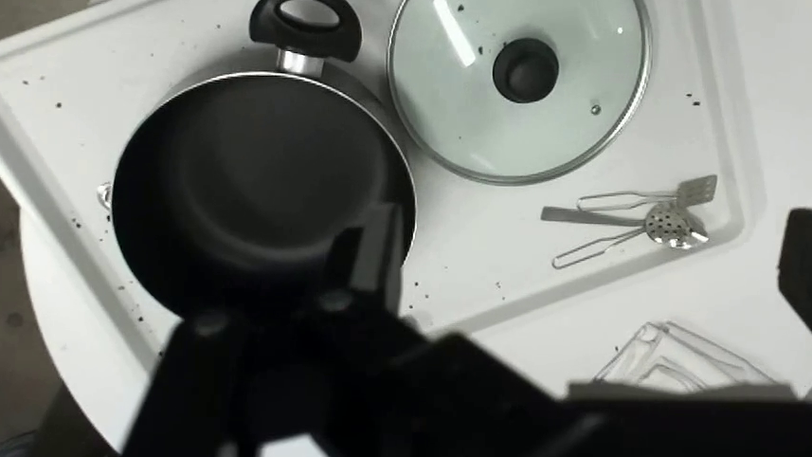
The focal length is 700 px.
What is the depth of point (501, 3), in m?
0.627
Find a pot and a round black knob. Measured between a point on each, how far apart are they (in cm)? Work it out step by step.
Pot: pixel (261, 167), depth ≈ 66.8 cm
Round black knob: pixel (526, 63), depth ≈ 60.8 cm
Difference across the image ≈ 26.6 cm
Depth difference = 66.8 - 60.8 = 6.0 cm
Straight-line distance = √(difference across the image² + depth difference²) = √(26.6² + 6.0²) = 27.3 cm
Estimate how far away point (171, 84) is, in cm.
62.9
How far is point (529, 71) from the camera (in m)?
0.606
